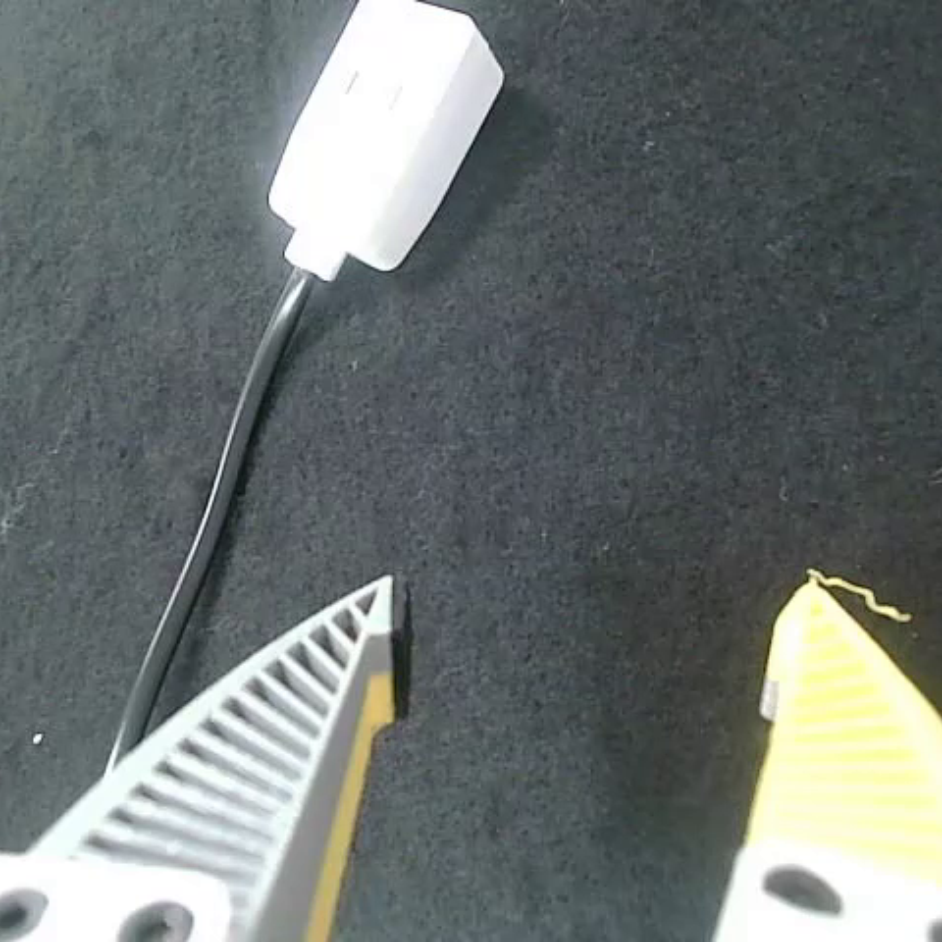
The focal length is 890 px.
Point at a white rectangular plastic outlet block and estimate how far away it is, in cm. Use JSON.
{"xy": [411, 79], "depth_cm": 17.8}
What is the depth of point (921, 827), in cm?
8.8
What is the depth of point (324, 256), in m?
0.19
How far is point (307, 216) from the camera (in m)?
0.19
